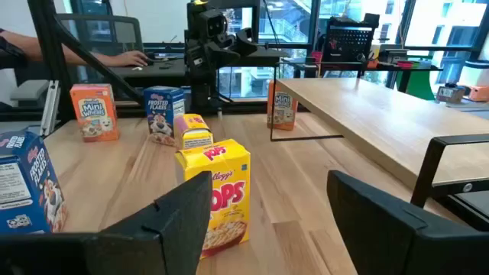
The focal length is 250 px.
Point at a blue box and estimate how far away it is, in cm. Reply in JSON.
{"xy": [163, 98], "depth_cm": 51.4}
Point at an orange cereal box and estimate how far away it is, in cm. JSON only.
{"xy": [92, 95], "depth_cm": 52.1}
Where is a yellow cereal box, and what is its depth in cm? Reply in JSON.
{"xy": [192, 131], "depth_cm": 31.1}
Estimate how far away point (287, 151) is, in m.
0.547
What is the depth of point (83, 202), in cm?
37.1
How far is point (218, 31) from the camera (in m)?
0.567
